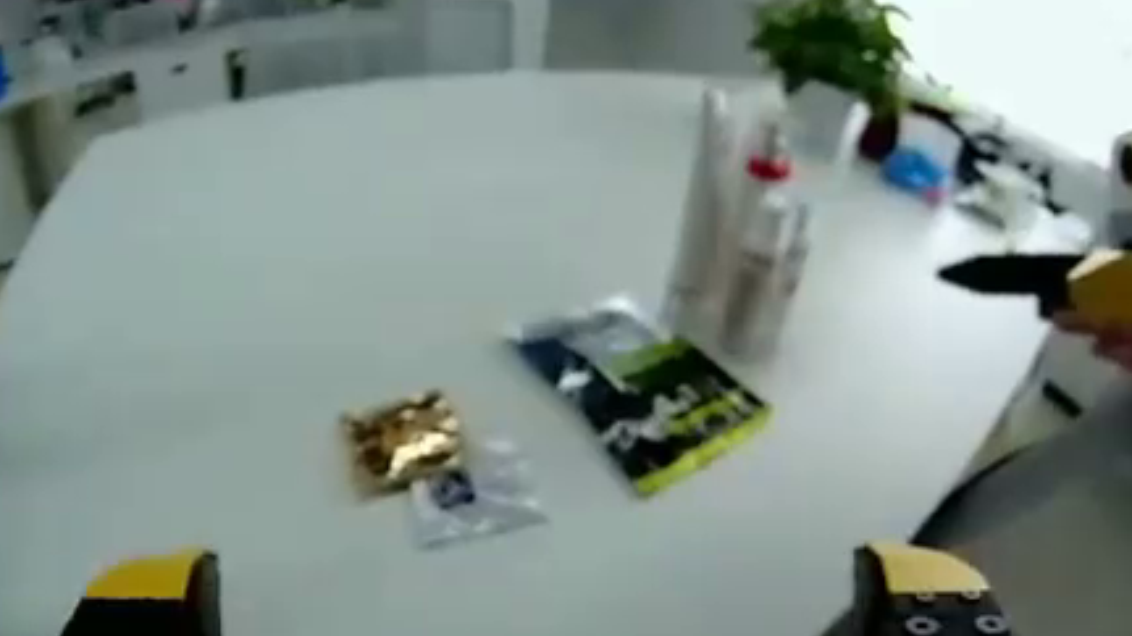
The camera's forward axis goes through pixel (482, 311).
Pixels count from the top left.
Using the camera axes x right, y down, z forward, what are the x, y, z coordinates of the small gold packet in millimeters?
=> (-65, 67, 306)
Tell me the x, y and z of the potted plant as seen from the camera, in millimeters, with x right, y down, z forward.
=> (582, -494, 817)
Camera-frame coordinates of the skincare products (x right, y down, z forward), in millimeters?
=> (149, -54, 354)
